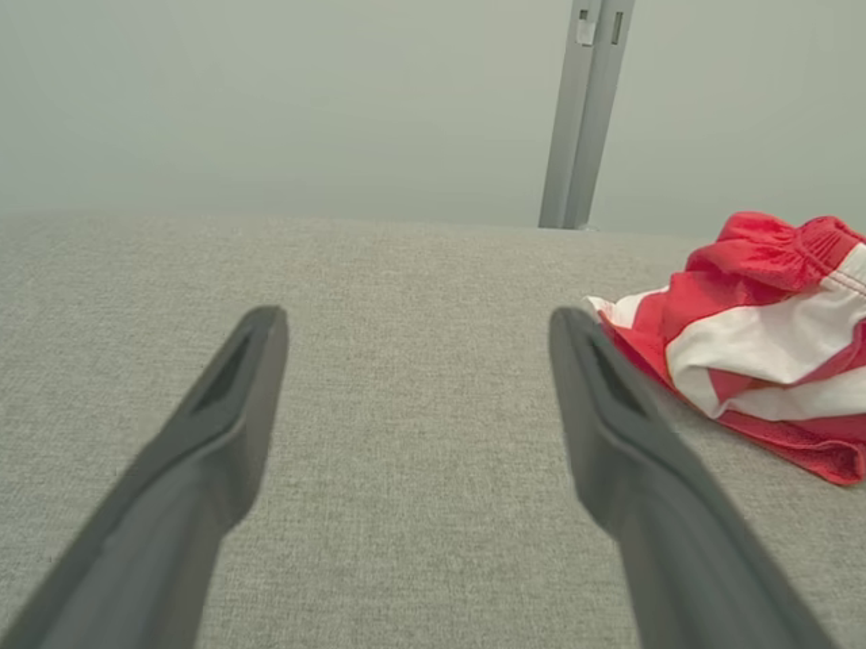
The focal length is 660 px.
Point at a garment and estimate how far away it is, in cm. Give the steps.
Position in the image: (839, 342)
Edges: (763, 442), (863, 238)
Apparent size = sqrt((863 - 763)^2 + (442 - 238)^2) = 227 px
Real size: about 9.7 cm
Depth = focal length * real size / apparent size = 660 * 9.7 / 227 = 28.2 cm
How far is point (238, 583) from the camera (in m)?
0.233
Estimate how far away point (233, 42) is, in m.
0.751
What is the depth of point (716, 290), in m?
0.306
